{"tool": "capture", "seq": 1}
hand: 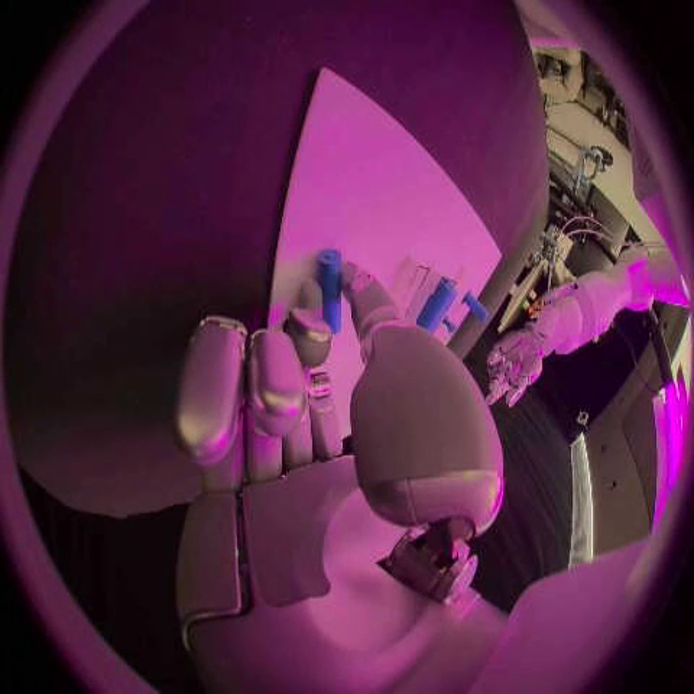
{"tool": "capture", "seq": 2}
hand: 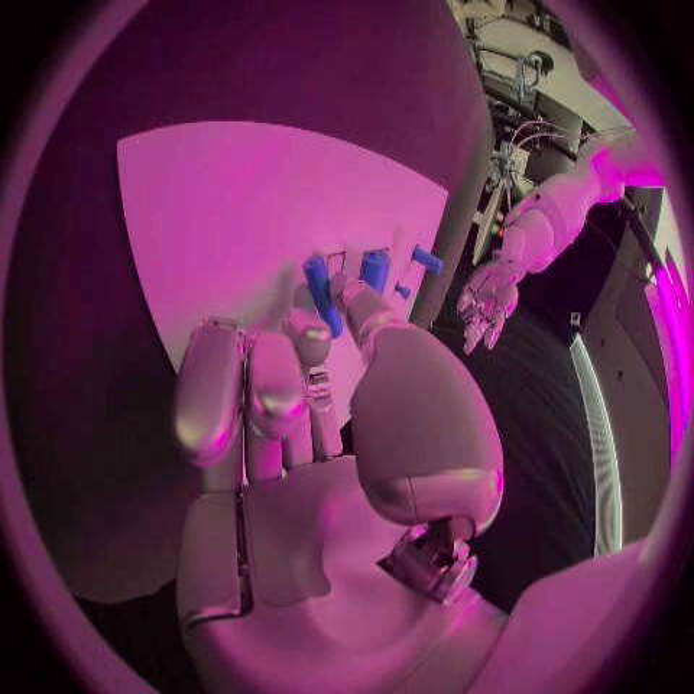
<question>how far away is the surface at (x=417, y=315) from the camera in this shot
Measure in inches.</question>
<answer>19.9</answer>
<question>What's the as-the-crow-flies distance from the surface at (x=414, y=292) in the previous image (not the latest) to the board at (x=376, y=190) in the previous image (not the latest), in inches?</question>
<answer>4.3</answer>
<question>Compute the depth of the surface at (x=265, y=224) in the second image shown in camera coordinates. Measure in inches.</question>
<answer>4.3</answer>
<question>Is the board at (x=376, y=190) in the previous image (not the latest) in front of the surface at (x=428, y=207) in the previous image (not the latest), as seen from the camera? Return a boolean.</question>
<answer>True</answer>
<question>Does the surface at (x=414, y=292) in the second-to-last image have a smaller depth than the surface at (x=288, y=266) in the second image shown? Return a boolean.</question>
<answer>False</answer>
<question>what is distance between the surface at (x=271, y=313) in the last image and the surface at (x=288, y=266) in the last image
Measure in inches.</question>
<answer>1.3</answer>
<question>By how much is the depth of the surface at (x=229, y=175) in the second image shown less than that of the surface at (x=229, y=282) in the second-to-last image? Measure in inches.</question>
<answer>0.9</answer>
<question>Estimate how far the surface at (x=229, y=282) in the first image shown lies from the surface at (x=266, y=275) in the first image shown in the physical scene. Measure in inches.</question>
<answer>0.9</answer>
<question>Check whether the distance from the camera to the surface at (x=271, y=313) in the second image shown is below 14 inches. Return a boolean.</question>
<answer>True</answer>
